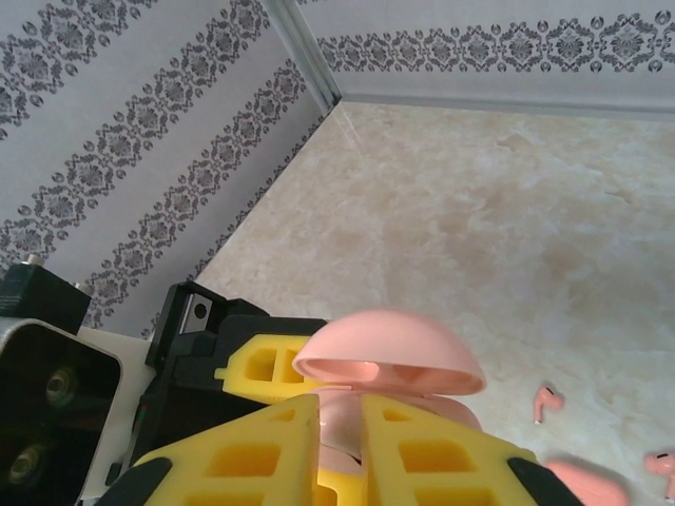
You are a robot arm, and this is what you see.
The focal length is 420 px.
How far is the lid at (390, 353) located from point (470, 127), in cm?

I'd say 57.6 cm.

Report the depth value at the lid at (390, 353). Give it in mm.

It's roughly 96 mm from the lens.

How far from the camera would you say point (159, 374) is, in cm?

Looks like 15.4 cm.

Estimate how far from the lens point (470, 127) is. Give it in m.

About 0.600 m.

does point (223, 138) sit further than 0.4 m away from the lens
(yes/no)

yes

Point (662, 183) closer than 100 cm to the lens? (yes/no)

yes

